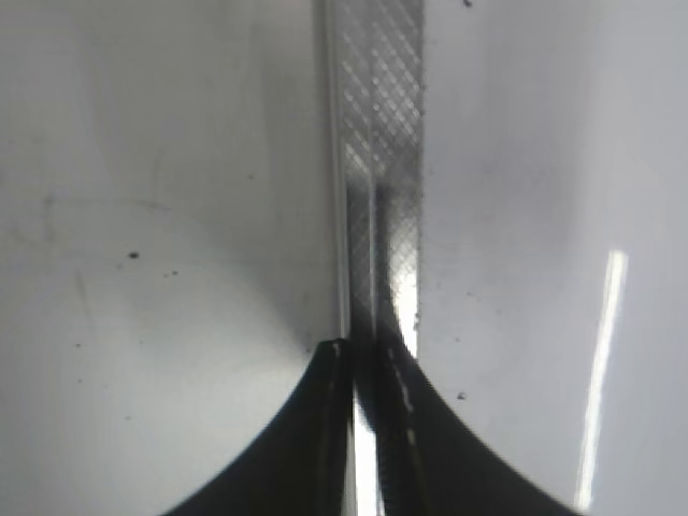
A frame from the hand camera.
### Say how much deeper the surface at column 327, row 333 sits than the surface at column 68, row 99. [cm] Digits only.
2.0

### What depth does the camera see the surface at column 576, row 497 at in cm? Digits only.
14.2

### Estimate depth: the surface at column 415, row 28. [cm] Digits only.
9.6

